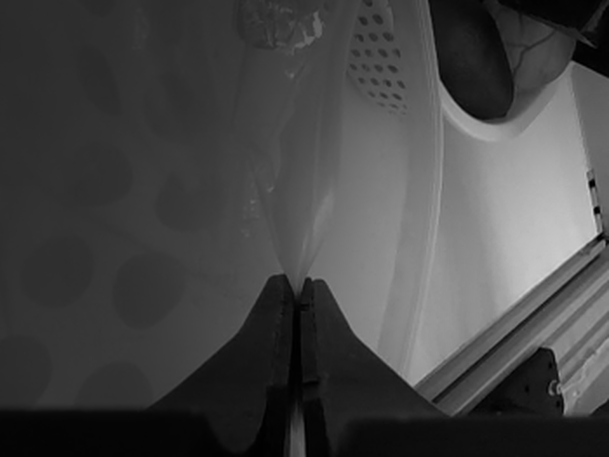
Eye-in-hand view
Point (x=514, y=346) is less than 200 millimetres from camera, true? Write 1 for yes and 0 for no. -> 0
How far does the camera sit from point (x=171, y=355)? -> 340 millimetres
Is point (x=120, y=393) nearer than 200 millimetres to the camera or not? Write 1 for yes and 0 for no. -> 0
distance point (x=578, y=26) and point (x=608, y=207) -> 450 millimetres
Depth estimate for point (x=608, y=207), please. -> 741 millimetres
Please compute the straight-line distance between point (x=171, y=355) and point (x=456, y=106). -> 209 millimetres
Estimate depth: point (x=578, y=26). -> 344 millimetres
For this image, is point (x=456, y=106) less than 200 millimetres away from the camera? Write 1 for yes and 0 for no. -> 0
